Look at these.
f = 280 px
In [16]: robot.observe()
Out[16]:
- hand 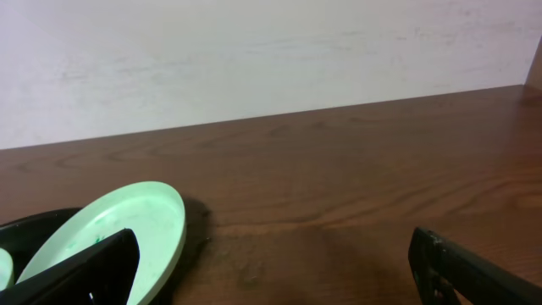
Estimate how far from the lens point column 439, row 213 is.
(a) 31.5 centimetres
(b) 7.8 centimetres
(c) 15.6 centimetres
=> (a) 31.5 centimetres
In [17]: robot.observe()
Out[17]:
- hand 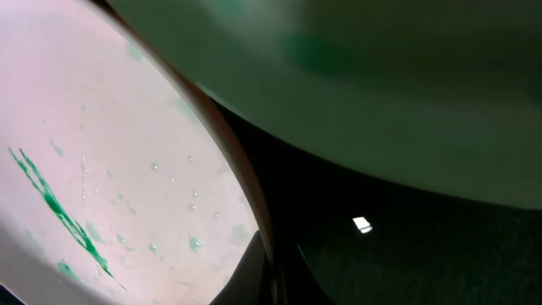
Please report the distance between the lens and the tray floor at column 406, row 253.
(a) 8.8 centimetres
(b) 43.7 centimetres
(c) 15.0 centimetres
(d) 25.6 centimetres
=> (a) 8.8 centimetres
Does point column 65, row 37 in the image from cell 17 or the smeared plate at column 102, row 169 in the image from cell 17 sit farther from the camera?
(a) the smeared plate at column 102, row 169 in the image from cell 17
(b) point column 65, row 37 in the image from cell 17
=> (a) the smeared plate at column 102, row 169 in the image from cell 17
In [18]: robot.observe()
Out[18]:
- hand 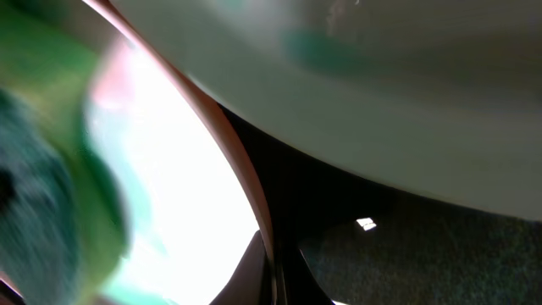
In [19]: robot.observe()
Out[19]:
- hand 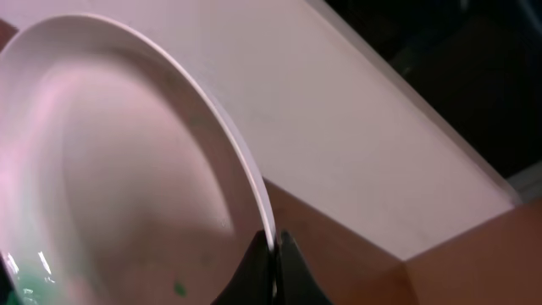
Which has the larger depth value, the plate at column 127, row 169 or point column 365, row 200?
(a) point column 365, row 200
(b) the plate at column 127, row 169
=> (a) point column 365, row 200
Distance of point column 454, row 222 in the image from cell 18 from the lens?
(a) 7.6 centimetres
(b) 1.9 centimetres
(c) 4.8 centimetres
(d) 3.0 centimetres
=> (a) 7.6 centimetres
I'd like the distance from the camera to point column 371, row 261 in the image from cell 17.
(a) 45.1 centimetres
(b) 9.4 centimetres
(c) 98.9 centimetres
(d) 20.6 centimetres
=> (b) 9.4 centimetres
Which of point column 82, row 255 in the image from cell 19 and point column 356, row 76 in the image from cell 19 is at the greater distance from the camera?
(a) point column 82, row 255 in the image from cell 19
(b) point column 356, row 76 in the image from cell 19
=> (b) point column 356, row 76 in the image from cell 19
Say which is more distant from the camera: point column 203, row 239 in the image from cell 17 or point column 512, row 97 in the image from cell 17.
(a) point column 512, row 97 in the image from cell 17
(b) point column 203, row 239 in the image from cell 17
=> (b) point column 203, row 239 in the image from cell 17
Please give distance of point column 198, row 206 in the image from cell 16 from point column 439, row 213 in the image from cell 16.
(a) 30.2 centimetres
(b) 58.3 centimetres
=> (a) 30.2 centimetres
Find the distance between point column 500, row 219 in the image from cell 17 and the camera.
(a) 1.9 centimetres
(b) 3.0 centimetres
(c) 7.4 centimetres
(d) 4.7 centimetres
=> (c) 7.4 centimetres
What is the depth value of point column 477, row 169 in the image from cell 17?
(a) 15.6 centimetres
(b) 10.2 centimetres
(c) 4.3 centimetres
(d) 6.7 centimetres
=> (d) 6.7 centimetres
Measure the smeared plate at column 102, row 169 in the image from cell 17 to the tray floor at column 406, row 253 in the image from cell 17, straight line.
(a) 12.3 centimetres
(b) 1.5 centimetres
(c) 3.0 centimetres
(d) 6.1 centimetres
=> (a) 12.3 centimetres
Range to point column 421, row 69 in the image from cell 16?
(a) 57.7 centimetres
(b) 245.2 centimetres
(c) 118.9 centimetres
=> (a) 57.7 centimetres
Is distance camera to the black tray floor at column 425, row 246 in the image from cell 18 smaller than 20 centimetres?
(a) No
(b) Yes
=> (b) Yes
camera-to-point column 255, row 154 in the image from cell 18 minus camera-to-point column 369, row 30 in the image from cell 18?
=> 2.8 centimetres
